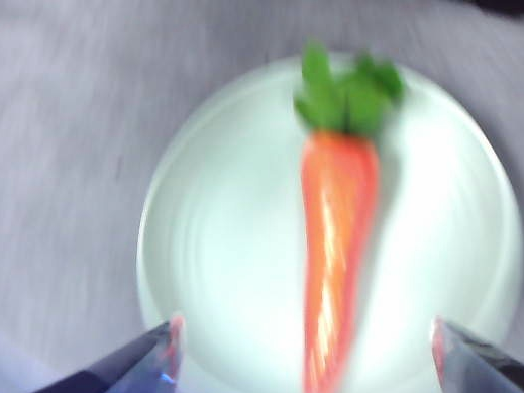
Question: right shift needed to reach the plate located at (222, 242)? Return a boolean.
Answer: False

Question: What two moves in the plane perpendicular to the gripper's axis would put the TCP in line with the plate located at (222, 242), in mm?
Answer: 53 millimeters to the left, then 30 millimeters down

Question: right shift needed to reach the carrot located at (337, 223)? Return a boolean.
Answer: True

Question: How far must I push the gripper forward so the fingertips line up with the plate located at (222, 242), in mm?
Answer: About 144 millimeters

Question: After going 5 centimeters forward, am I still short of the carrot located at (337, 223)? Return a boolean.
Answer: True

